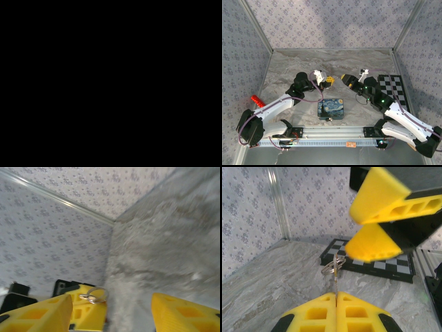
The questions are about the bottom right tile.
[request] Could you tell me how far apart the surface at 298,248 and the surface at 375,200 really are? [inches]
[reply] around 25.9 in
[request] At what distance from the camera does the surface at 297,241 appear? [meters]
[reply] around 0.777 m
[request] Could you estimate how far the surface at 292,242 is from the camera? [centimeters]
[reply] around 77.5 cm
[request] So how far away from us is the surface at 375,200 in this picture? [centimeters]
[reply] around 8.7 cm
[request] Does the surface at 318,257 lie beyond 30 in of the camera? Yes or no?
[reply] no
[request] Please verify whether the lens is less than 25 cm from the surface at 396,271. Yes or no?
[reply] no
